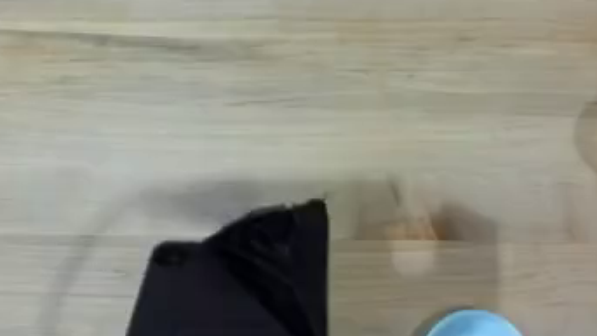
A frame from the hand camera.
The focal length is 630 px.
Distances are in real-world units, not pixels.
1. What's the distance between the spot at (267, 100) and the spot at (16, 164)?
My estimate is 17.3 centimeters.
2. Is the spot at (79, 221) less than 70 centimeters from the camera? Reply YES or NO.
YES
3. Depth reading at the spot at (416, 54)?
The spot at (416, 54) sits about 45.8 centimeters away.
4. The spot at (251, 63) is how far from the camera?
Roughly 45.1 centimeters.
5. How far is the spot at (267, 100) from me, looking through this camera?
The depth is 44.8 centimeters.
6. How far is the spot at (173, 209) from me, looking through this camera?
43.6 centimeters or so.
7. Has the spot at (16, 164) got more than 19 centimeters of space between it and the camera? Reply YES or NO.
YES
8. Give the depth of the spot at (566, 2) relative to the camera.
About 46.9 centimeters from the camera.
